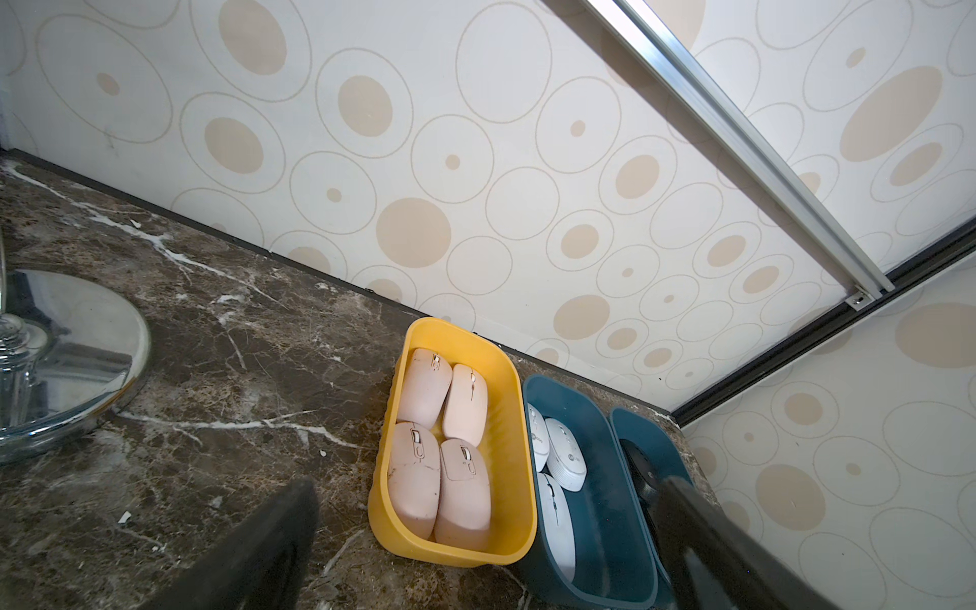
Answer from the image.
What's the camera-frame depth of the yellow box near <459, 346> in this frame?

0.470 metres

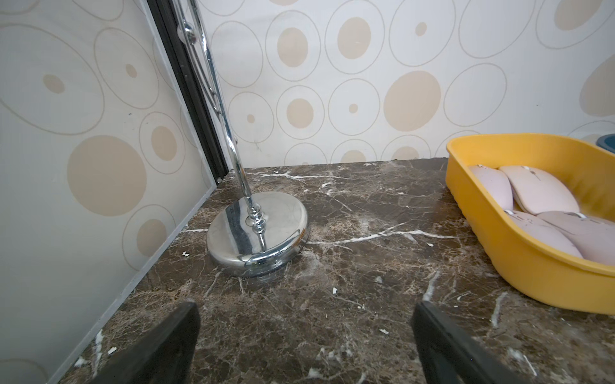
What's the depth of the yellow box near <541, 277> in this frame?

0.175 metres

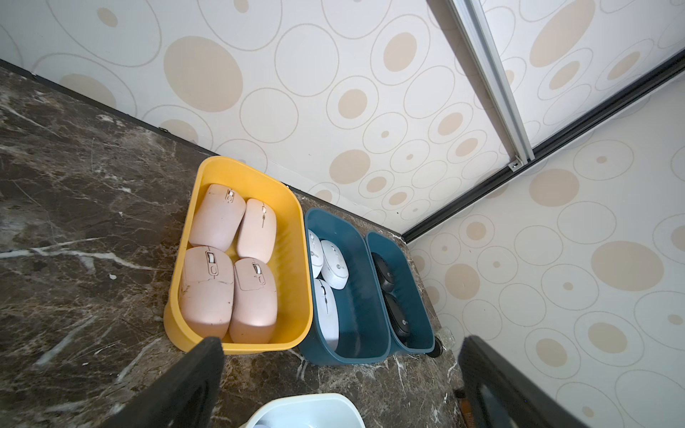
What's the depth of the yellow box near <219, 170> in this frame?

0.353 metres

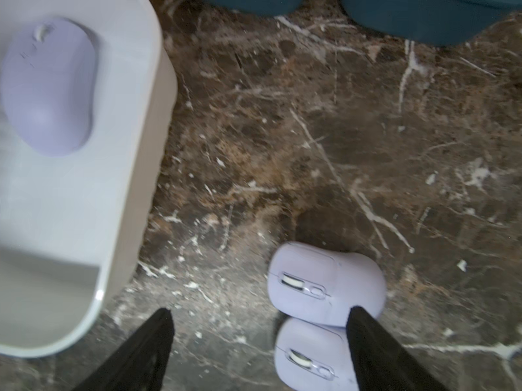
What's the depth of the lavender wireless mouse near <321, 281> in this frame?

0.176 metres

